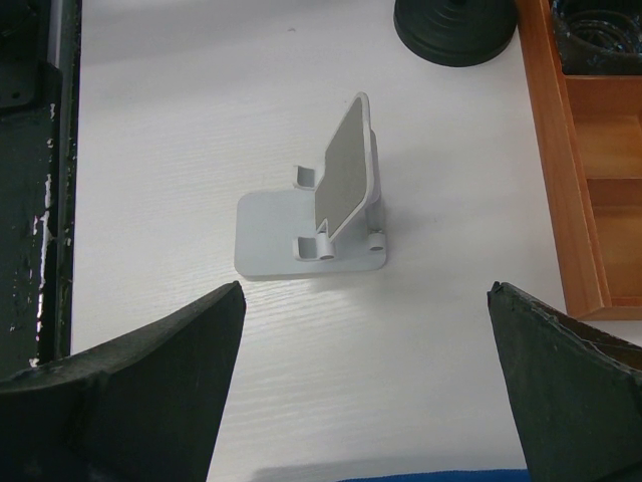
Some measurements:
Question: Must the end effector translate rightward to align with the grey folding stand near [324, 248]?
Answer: nope

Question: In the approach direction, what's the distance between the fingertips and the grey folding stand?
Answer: approx. 9.1 cm

